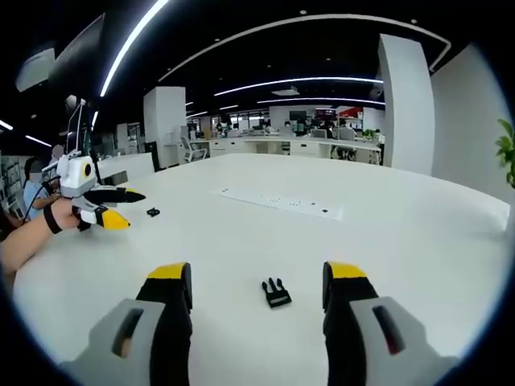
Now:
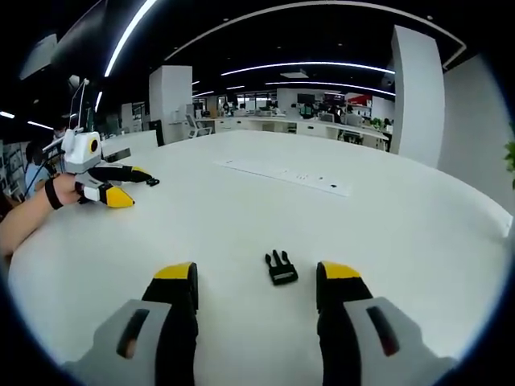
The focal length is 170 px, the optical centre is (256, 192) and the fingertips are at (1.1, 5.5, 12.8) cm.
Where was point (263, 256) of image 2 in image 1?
[260, 283]
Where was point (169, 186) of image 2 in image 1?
[166, 215]
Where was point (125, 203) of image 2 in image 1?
[120, 225]
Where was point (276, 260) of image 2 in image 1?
[272, 286]
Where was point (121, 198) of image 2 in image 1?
[117, 220]
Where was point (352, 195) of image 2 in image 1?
[344, 217]
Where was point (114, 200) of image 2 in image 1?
[110, 223]
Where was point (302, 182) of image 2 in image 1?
[295, 209]
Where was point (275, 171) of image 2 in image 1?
[269, 199]
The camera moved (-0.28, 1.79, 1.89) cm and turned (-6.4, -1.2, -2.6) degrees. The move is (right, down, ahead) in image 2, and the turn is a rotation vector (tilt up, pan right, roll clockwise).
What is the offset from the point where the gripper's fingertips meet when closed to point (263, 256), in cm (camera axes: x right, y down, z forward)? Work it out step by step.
In image 1: (260, 283)
Lens distortion: small
With the camera's turn undone = (260, 283) rotated by (6.4, 1.2, 2.6) degrees = (260, 260)
Shift in y = 260 − 256 = 4 px, too small to triangulate
Estimated depth ≈ 14.4 cm
Right of the camera ≈ 0.6 cm
Down from the camera ≈ 5.7 cm
Offset = (right, down, depth) − fingertips = (0.6, 5.7, 14.4) − (1.1, 5.5, 12.8) = (-0.5, 0.2, 1.6) cm
Would the fingertips close on that exact spot? no
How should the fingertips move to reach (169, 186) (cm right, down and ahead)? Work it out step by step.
In image 1: (166, 215)
Lens distortion: too large to triangulate
Estimated depth ≈ 27.5 cm
Right of the camera ≈ -15.7 cm
Down from the camera ≈ -1.0 cm
Offset = (right, down, depth) − fingertips = (-15.7, -1.0, 27.5) − (1.1, 5.5, 12.8) = (-16.8, -6.5, 14.7) cm
Would the fingertips close on that exact spot? no
